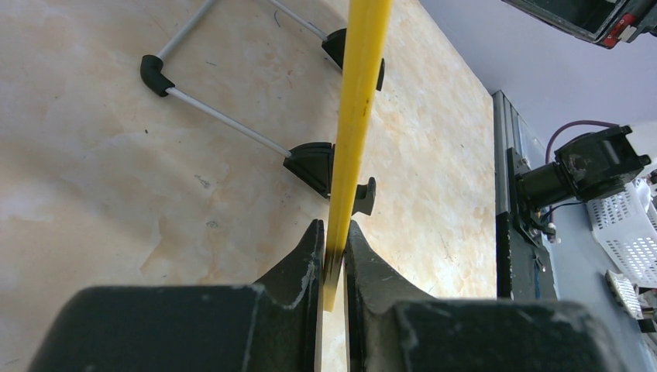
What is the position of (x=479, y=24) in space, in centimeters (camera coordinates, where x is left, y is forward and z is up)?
(-30.0, 68.6, 33.4)

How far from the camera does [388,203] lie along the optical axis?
0.994 ft

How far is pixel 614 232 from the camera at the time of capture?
0.760 meters

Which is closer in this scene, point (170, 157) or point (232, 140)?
point (170, 157)

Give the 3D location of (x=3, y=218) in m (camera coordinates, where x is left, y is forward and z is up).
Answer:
(0.129, 0.129, -0.012)

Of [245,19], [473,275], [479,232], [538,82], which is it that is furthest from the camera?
[538,82]

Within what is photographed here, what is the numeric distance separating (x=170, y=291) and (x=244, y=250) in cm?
16.2

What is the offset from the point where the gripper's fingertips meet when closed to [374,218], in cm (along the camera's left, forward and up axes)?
(-3.4, 13.1, -0.8)

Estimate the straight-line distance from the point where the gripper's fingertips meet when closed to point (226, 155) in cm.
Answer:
9.7

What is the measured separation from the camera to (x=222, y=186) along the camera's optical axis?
0.649 feet

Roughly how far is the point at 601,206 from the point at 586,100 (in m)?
0.274

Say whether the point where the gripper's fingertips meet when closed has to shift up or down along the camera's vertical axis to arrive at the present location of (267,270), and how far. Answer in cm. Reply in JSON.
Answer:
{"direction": "down", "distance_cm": 3.0}

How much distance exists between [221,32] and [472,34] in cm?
62.5

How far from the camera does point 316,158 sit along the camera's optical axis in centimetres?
22.1

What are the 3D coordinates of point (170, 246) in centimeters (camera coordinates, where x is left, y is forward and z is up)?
(8.1, 16.6, -3.0)

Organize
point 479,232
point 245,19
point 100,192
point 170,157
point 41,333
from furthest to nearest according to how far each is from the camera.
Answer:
1. point 479,232
2. point 245,19
3. point 170,157
4. point 100,192
5. point 41,333

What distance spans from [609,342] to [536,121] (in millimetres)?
894

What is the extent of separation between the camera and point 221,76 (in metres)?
0.231

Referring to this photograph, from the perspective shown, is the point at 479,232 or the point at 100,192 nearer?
the point at 100,192

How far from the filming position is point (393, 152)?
345mm

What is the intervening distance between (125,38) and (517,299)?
1.455 feet

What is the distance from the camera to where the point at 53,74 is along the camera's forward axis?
0.528ft

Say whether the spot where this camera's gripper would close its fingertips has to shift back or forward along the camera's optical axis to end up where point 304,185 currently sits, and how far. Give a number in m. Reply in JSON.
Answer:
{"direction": "forward", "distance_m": 0.093}

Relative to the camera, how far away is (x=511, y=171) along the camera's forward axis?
1.793 ft

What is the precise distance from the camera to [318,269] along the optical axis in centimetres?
10.2

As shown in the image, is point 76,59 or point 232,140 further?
point 232,140

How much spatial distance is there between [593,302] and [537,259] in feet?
0.730
